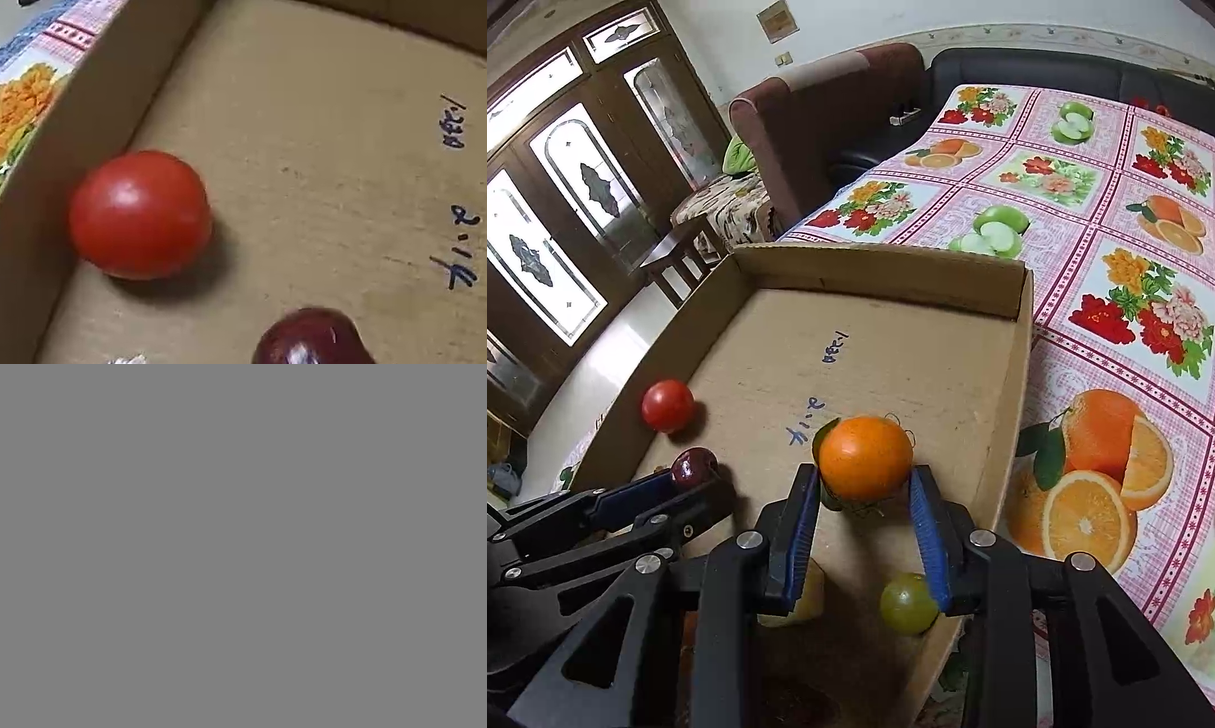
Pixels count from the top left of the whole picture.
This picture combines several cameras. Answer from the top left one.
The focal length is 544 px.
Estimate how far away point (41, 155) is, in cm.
12.1
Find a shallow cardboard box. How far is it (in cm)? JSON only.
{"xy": [442, 23], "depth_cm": 19.1}
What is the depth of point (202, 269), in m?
0.145
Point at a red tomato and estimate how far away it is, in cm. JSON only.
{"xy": [140, 214], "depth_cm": 12.0}
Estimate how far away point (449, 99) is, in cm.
18.3
